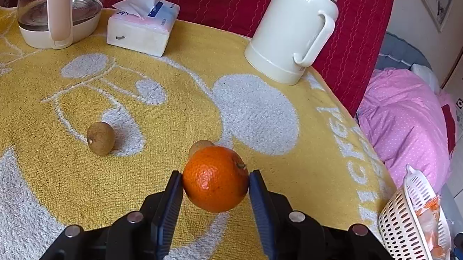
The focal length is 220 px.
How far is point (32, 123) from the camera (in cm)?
14.9
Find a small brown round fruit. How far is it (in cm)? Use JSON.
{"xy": [99, 132], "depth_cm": 15.6}
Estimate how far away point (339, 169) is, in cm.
26.5
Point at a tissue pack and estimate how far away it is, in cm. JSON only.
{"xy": [146, 35], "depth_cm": 27.2}
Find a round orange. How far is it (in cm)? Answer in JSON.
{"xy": [215, 175], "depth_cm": 10.9}
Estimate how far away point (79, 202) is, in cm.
13.1
